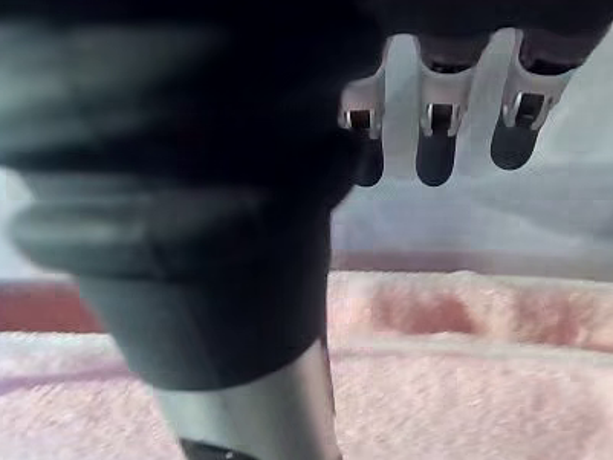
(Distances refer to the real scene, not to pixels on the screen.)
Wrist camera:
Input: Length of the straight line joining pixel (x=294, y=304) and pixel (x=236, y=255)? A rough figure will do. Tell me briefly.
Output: Close to 1 cm.
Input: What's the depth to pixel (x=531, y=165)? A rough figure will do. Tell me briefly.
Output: Roughly 17 cm from the viewpoint.
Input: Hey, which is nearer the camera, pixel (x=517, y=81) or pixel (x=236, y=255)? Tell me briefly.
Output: pixel (x=236, y=255)
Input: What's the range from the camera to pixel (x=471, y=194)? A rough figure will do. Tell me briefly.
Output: It's about 17 cm away.
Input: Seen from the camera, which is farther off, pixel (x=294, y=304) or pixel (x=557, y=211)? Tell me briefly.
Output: Pixel (x=557, y=211) is farther.
